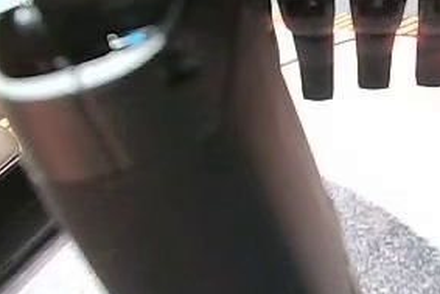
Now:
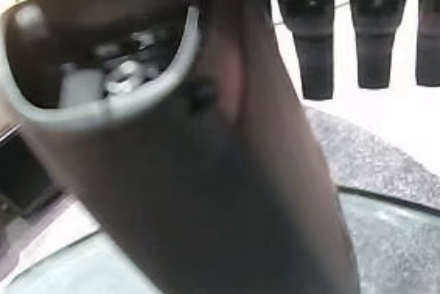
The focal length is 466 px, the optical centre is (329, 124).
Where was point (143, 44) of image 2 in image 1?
moved
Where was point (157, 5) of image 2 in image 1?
on the gripper
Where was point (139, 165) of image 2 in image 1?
on the gripper
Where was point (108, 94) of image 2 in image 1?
moved
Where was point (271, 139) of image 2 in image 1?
on the gripper
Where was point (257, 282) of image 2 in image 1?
on the gripper
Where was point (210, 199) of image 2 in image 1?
on the gripper
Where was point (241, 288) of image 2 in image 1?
on the gripper
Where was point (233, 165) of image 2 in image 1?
on the gripper
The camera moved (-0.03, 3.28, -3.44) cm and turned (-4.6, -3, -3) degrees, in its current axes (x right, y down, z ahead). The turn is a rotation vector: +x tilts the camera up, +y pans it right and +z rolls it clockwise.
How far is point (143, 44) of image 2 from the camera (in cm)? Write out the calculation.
Match in image 1: it moved, so can't triangulate
Depth by eye ≈ 6.1 cm
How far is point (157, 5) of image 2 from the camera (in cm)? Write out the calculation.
Match in image 1: it moves with the camera, so can't triangulate
Depth by eye ≈ 5.7 cm
